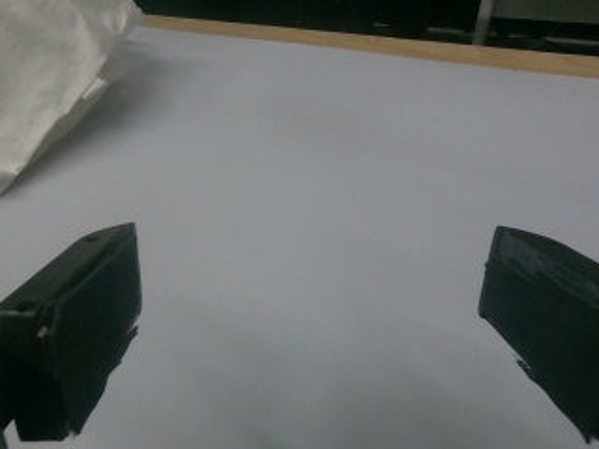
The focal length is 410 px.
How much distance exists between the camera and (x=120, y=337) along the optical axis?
0.08 metres

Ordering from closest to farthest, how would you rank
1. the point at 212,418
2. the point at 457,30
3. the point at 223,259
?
the point at 212,418
the point at 223,259
the point at 457,30

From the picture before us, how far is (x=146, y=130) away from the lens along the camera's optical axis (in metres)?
0.33

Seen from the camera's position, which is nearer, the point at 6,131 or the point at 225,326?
the point at 225,326

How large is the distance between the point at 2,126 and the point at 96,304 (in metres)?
0.29

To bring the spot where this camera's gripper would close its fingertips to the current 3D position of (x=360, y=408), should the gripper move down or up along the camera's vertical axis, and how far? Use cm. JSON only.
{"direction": "down", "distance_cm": 6.4}

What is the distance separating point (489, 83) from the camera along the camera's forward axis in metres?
0.35

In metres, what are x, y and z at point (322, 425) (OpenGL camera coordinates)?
(0.009, -0.077, -0.157)

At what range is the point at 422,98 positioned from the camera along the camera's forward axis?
1.112 feet

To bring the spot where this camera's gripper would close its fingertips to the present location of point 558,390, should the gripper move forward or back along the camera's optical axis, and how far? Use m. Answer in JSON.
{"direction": "back", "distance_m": 0.038}

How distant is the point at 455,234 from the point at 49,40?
0.30 metres

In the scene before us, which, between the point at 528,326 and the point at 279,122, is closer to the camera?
the point at 528,326

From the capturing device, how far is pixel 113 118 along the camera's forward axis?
1.149 ft

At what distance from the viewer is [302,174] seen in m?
0.27

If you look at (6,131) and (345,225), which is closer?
(345,225)

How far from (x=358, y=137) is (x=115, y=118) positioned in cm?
21.5

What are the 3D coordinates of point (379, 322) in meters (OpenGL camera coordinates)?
(0.036, -0.045, -0.188)

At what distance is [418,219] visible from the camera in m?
0.23

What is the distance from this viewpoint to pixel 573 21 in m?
1.48

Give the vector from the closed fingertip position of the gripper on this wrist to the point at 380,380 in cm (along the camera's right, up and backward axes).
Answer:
(3.3, -5.5, -5.6)

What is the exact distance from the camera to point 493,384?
16.5cm

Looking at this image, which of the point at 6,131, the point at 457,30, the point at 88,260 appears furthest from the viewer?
the point at 457,30

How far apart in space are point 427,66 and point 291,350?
30.7cm

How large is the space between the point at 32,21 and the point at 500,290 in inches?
13.33

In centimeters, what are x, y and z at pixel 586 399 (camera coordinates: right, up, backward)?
(4.6, -2.8, -6.9)

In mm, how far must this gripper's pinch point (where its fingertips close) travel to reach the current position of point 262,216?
135

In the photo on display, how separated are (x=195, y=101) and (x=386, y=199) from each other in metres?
0.21
